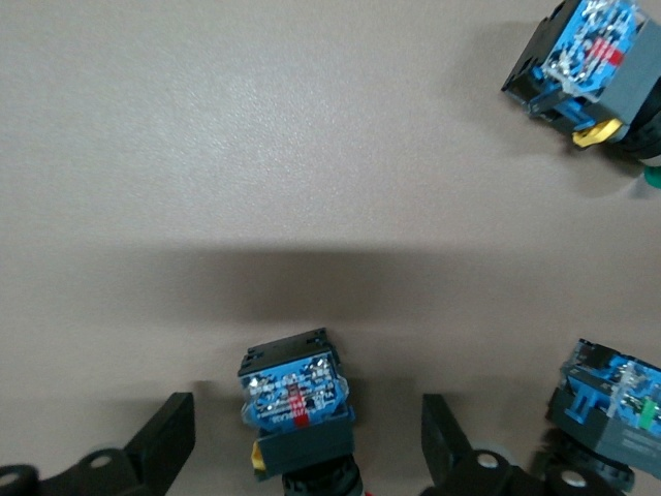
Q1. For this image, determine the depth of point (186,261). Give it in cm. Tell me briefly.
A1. Seen from the camera, point (186,261) lies at a depth of 15.6 cm.

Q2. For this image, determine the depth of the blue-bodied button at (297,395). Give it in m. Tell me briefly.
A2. The range from the camera to the blue-bodied button at (297,395) is 0.143 m.

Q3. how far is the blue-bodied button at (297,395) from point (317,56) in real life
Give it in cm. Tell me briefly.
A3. The 3D distance between point (317,56) and the blue-bodied button at (297,395) comes to 12.6 cm.

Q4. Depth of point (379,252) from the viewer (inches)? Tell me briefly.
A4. Point (379,252) sits 6.4 in from the camera.

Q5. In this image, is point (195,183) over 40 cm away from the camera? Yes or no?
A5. no

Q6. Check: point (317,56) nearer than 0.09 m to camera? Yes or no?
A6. no

